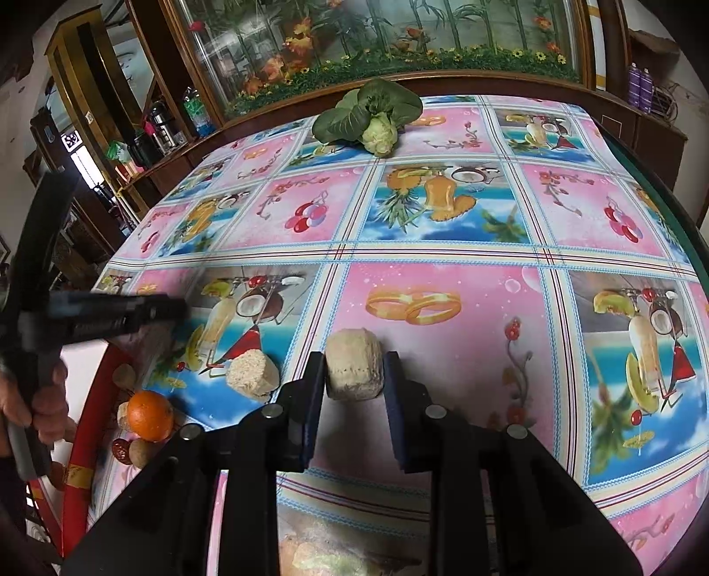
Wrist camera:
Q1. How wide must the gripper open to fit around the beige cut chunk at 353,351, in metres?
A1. Roughly 0.023 m.

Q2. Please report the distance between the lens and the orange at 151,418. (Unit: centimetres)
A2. Roughly 11.6 cm.

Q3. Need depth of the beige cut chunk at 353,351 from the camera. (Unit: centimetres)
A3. Roughly 11.4 cm.

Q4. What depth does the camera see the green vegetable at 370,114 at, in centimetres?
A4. Roughly 26.0 cm.

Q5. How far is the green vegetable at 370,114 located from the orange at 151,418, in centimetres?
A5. Roughly 34.0 cm.

